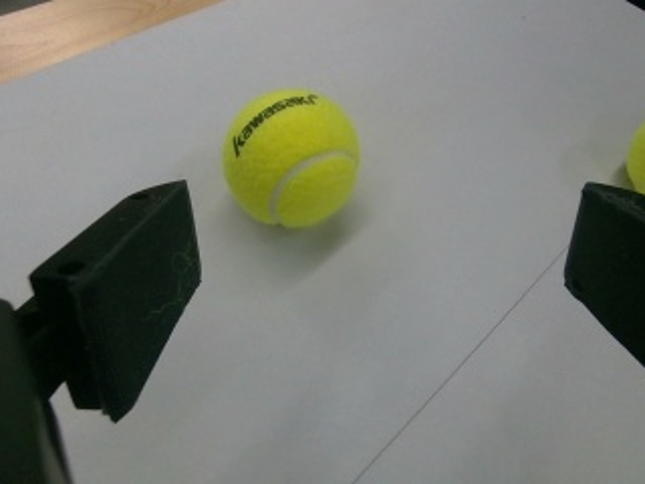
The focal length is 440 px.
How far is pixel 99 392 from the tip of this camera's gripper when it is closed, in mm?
66

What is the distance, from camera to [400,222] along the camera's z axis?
241mm

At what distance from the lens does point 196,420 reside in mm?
184

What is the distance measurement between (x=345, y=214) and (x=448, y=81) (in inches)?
5.61

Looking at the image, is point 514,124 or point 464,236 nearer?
point 464,236

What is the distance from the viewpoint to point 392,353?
0.666 ft

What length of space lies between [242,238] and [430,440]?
13.1cm

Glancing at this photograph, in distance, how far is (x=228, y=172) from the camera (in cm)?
20.4

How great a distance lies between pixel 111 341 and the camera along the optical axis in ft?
0.233

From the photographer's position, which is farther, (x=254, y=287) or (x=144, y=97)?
(x=144, y=97)

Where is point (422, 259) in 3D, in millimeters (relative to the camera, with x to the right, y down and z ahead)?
(53, 9, 230)

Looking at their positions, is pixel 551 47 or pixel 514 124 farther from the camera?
pixel 551 47

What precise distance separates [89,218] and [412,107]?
0.203 m

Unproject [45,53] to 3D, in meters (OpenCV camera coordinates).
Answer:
(-0.198, -0.136, 0.328)

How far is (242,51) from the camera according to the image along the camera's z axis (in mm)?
305

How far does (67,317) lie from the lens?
0.221 ft

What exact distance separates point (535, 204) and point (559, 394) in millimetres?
112

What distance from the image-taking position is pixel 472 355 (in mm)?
204

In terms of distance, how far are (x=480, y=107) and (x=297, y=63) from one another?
130 millimetres

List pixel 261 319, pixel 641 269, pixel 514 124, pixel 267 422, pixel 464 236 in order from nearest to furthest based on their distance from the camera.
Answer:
pixel 641 269 < pixel 267 422 < pixel 261 319 < pixel 464 236 < pixel 514 124

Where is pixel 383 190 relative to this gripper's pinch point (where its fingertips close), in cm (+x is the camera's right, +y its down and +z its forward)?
(2.3, -2.5, 14.4)

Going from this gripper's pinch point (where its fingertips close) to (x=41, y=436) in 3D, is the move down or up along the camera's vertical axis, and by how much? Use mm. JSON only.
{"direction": "down", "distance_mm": 25}

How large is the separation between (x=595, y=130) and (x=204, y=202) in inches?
10.53

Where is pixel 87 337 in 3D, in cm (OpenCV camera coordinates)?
(-3.5, 1.4, 6.8)

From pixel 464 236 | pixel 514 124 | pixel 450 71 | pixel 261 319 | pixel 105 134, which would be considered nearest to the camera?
pixel 261 319

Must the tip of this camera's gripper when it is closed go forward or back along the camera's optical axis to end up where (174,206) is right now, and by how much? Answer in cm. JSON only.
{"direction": "back", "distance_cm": 1.7}

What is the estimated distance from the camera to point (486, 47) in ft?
1.089
